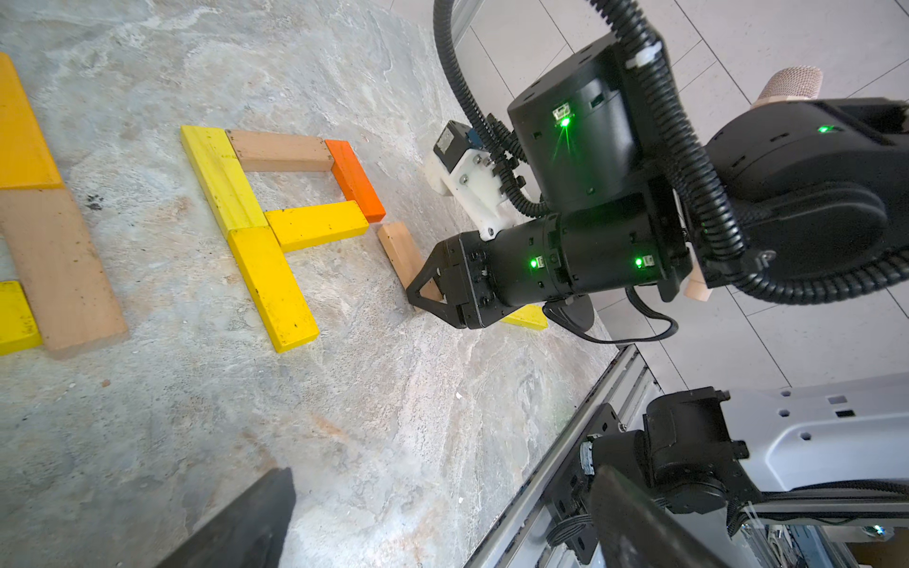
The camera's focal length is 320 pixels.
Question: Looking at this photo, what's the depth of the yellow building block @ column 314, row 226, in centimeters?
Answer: 27.4 cm

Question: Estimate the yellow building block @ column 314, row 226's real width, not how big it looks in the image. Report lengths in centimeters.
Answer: 3.3 cm

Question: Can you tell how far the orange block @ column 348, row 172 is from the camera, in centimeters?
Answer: 32.7 cm

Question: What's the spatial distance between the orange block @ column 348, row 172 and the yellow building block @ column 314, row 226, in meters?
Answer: 0.083 m

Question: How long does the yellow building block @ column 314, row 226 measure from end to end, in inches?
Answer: 3.3 in

